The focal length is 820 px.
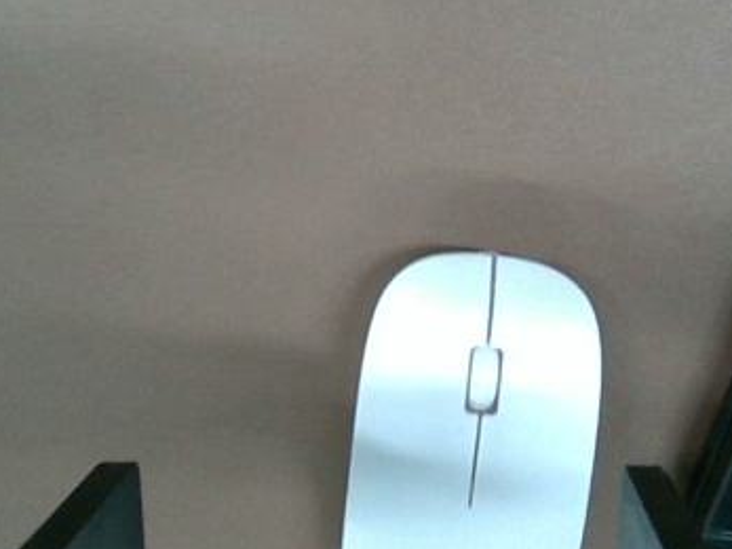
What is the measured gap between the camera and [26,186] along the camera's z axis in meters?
0.201

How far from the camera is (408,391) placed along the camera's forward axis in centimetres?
18.4

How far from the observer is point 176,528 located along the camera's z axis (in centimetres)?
22.2

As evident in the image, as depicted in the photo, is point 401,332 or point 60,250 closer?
point 401,332

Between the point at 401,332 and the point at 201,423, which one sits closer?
the point at 401,332

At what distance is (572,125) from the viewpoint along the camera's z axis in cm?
18.9

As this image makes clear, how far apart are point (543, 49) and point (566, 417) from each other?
8.4cm

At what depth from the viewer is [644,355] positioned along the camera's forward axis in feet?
0.666

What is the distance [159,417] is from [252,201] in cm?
6.1

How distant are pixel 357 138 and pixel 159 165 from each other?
0.048m

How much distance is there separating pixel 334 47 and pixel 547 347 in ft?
0.276

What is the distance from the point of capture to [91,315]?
0.684 ft

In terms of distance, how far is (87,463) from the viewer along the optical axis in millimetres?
218

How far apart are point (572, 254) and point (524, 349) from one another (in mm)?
32

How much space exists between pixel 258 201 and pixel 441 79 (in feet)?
0.173

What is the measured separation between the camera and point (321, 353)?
20.8cm

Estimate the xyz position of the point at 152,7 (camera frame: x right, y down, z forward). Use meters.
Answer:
(-0.049, -0.062, 0.189)

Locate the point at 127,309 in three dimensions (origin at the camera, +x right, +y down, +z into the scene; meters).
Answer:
(-0.058, 0.008, 0.208)

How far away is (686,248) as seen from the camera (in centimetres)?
19.5

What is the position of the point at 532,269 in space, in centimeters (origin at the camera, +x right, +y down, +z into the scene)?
(3.8, -0.1, 18.3)

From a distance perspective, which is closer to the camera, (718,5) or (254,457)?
(718,5)
